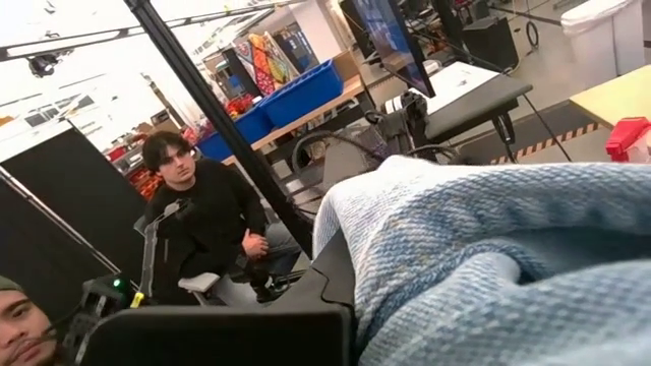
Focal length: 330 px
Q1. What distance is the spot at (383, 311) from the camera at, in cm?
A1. 7 centimetres

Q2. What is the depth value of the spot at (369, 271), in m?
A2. 0.07 metres

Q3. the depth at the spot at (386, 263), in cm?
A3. 7 centimetres

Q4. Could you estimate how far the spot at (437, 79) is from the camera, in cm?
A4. 136 centimetres

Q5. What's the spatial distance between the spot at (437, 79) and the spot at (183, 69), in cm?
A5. 105 centimetres

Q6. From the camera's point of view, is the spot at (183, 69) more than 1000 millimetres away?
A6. no

